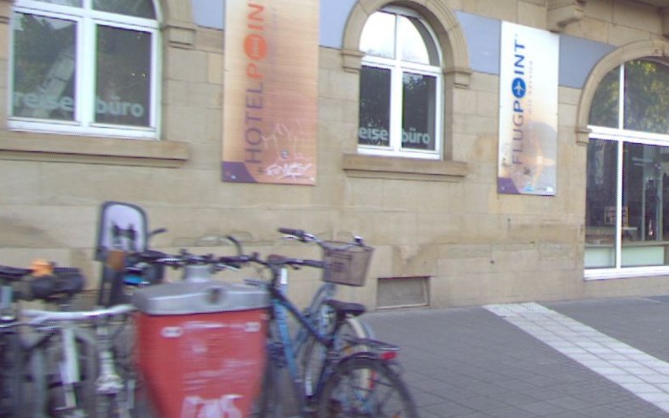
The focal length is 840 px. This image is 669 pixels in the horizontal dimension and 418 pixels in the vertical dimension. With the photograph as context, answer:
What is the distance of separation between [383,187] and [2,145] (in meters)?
4.03

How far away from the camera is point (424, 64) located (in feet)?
34.5

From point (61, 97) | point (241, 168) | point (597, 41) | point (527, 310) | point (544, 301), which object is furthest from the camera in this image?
point (597, 41)

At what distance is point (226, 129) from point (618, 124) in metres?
6.50

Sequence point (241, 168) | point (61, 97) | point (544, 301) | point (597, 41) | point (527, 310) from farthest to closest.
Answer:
point (597, 41) → point (544, 301) → point (527, 310) → point (241, 168) → point (61, 97)

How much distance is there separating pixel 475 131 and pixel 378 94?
609 centimetres

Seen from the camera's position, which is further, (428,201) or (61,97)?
(428,201)

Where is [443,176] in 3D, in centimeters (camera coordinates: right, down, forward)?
(138, -39, 1035)

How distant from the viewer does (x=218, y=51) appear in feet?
29.1

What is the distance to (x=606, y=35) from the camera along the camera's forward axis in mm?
11942

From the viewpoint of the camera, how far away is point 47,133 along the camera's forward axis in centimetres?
799

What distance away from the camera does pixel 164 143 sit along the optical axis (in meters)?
8.50

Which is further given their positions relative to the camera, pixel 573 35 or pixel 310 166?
pixel 573 35

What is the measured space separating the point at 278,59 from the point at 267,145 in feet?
2.99

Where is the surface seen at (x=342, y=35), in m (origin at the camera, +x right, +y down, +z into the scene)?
(0.11, -1.90, 9.60)

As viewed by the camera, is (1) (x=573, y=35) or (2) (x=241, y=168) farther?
(1) (x=573, y=35)

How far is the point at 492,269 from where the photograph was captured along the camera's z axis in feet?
35.5

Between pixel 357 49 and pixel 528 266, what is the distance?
3792 mm

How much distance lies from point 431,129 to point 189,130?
349 cm

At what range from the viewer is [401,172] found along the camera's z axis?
10038 mm

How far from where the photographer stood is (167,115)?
8623 mm

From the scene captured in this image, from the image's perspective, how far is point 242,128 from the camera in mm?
9007

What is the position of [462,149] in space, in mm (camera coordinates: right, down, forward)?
(1640, -734, 10533)
